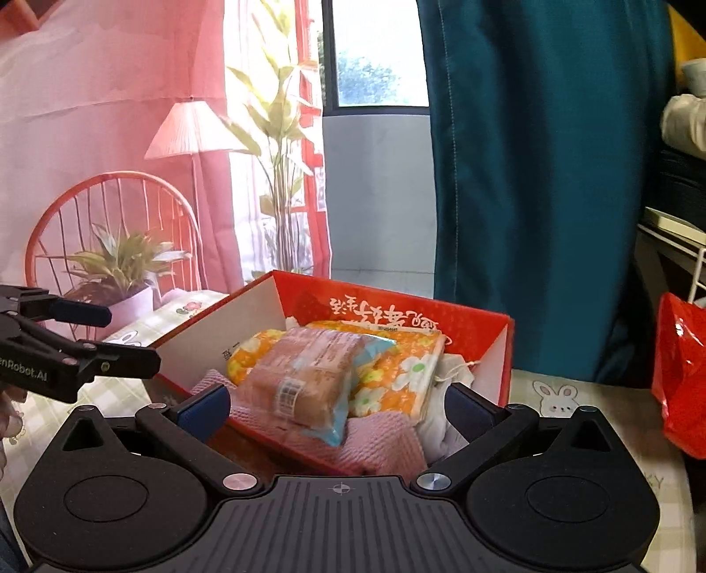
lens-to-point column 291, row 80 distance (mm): 787
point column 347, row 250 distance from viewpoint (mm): 2141
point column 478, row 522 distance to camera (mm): 42
